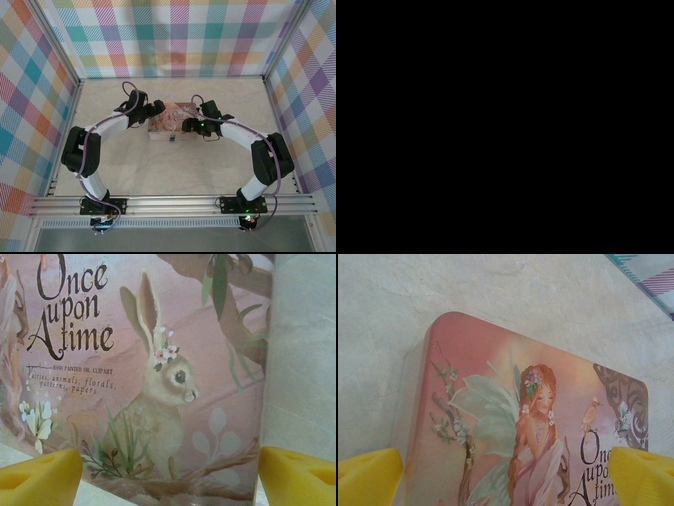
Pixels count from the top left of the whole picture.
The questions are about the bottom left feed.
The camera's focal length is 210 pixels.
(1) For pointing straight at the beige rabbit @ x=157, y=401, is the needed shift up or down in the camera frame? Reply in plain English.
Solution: As shown by the wrist cam, the gripper reaches the beige rabbit @ x=157, y=401 in aim by moving up.
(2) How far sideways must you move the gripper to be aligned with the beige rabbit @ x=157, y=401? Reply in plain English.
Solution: The off-center distance of the beige rabbit @ x=157, y=401 from the gripper centerline is 0.5 cm left.
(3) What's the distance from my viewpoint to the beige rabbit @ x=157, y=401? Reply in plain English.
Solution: The beige rabbit @ x=157, y=401 appears at a camera distance of 8.2 cm.
